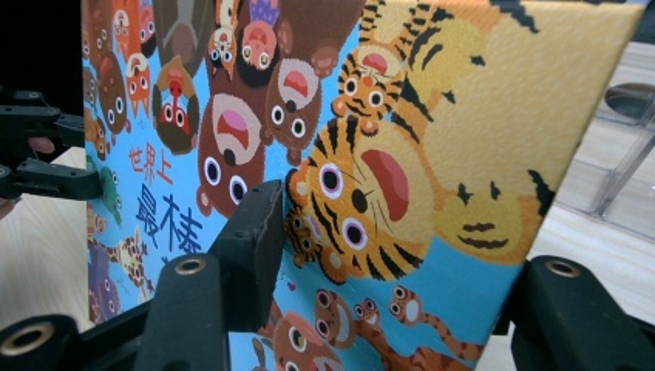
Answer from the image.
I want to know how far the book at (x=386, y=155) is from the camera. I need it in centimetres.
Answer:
7.5 cm
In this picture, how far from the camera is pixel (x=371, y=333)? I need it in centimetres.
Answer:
8.8 cm
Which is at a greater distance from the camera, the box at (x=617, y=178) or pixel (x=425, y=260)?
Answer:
the box at (x=617, y=178)
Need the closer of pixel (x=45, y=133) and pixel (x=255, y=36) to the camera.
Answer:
pixel (x=255, y=36)
